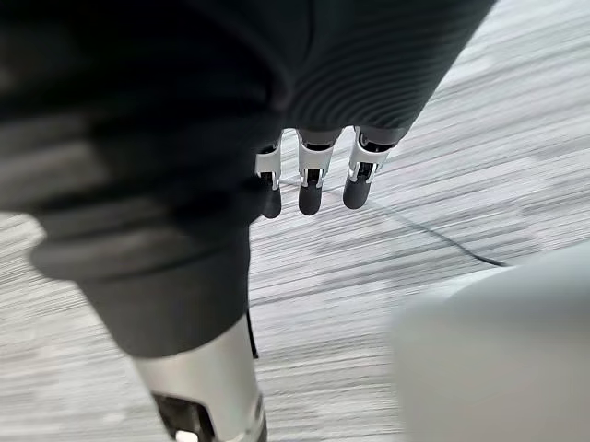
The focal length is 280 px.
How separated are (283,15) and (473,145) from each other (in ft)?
2.06

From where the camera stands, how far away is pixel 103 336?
0.71 meters

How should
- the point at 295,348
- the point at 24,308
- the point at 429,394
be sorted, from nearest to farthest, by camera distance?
the point at 429,394
the point at 295,348
the point at 24,308

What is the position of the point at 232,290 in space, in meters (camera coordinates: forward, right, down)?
(0.067, -0.013, 0.014)

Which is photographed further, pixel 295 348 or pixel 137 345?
pixel 295 348

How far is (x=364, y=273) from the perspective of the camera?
21.69 inches

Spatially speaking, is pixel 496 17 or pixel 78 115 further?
pixel 496 17

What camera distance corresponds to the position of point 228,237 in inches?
2.37

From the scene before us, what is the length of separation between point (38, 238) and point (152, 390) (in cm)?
111.9

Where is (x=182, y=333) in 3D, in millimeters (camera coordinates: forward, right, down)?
(61, -23, 22)

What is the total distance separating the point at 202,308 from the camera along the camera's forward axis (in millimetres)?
61

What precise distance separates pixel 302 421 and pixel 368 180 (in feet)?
1.73

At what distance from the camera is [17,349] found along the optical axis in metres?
0.80

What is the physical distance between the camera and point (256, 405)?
0.08m

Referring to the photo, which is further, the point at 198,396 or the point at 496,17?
the point at 496,17

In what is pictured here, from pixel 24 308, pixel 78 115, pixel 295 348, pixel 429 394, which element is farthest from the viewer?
pixel 24 308

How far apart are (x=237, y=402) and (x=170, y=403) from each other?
1.6 cm

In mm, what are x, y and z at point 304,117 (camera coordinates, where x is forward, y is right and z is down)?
(77, 5, -32)

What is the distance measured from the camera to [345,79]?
69 millimetres

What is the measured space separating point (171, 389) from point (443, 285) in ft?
1.77

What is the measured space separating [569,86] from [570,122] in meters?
0.08

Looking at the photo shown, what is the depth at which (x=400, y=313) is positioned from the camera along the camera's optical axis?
51.3cm

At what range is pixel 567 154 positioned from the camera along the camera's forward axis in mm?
491
